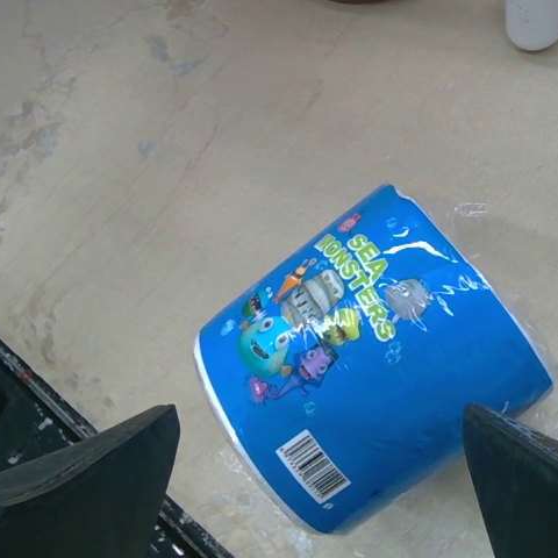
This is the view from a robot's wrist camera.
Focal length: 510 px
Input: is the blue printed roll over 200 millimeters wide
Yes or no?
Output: no
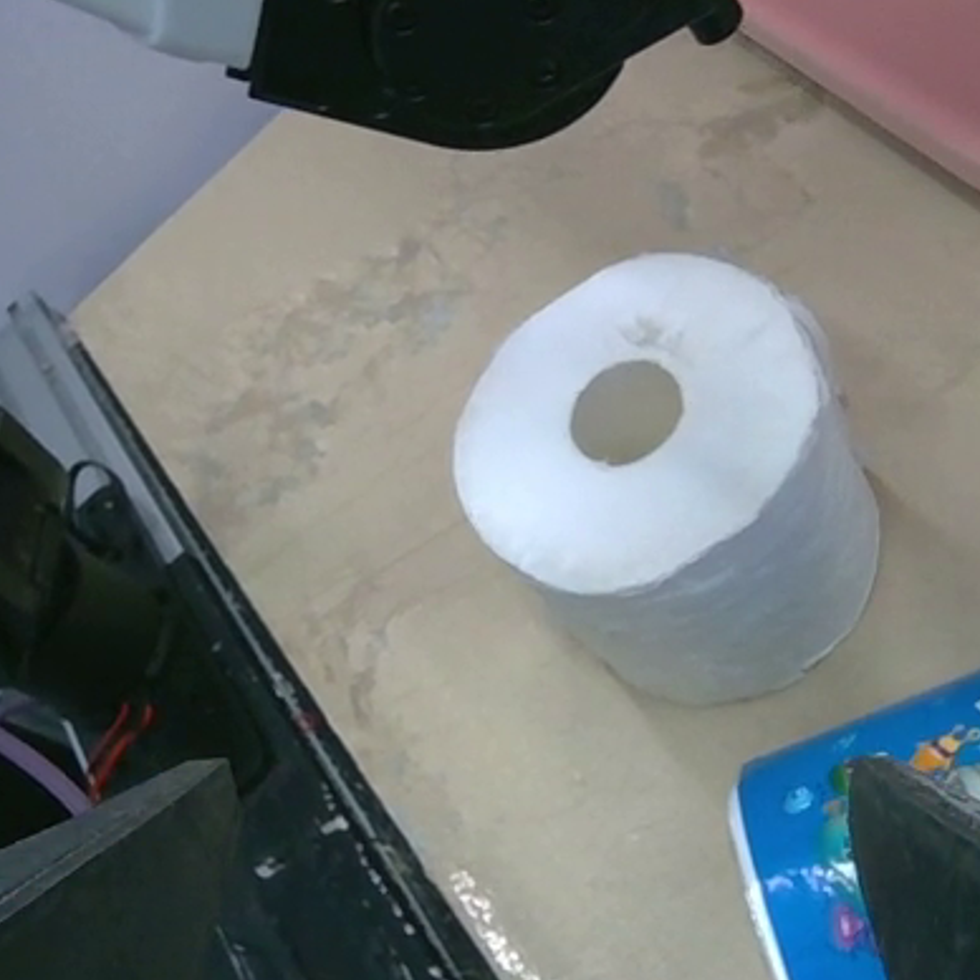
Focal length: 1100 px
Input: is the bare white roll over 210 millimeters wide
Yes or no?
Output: no
